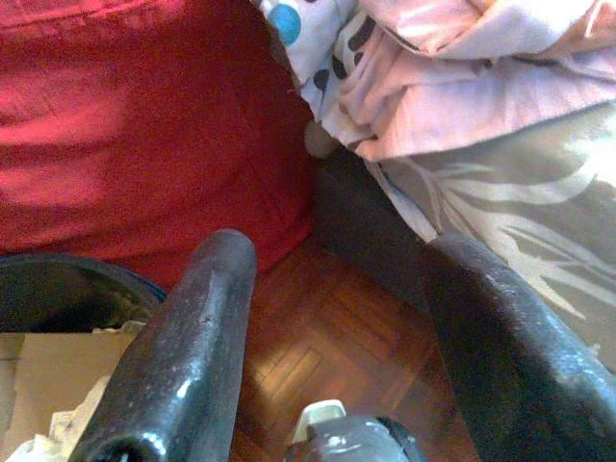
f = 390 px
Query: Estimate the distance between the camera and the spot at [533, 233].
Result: About 30.0 cm.
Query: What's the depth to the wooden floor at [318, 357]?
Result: 58.1 cm.
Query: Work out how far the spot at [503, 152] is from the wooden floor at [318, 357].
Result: It's about 41.4 cm.
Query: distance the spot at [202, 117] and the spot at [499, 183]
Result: They're about 26.9 cm apart.
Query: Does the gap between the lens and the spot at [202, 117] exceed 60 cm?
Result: no
